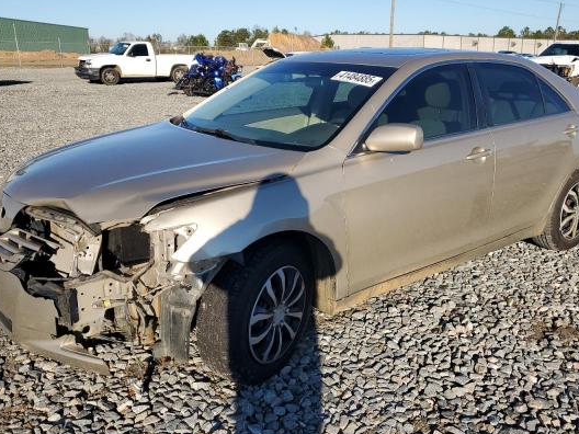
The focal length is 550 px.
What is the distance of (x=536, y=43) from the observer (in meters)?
66.1

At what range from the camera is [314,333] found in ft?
11.7

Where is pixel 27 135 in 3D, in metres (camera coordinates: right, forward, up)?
(-5.11, 10.88, 1.60)

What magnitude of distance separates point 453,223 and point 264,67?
6.37 ft

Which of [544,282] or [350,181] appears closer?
[350,181]

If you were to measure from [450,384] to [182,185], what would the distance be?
1.83 meters

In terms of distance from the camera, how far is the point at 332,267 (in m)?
3.15

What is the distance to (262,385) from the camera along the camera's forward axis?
3037 millimetres

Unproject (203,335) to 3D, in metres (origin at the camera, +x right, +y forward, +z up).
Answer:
(-0.44, 2.85, -0.61)

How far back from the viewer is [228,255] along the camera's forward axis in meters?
2.65

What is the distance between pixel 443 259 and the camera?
3799 millimetres

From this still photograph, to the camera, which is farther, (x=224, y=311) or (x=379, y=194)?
(x=379, y=194)

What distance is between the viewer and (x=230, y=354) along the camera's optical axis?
2.83 m

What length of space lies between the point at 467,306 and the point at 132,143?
2.59 metres

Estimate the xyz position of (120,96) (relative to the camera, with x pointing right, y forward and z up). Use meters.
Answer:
(-5.70, 18.67, 4.04)

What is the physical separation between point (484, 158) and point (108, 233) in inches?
99.2

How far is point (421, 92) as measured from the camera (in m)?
3.62

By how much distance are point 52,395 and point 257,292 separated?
123 centimetres

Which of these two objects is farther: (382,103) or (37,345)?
(382,103)

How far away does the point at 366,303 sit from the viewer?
3.99 metres

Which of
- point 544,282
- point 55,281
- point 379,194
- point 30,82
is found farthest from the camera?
point 30,82

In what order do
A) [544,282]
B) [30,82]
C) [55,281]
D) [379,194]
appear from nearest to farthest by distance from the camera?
[55,281], [379,194], [544,282], [30,82]

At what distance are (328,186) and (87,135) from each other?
360 inches
